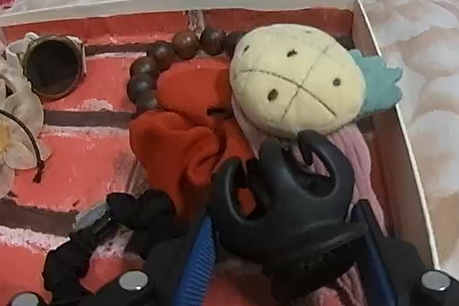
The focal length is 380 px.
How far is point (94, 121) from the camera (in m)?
0.21
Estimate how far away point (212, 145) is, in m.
0.15
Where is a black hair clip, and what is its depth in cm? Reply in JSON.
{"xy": [296, 232], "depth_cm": 10.8}
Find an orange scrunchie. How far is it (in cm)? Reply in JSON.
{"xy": [181, 143], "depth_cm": 14.3}
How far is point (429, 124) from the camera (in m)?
0.20
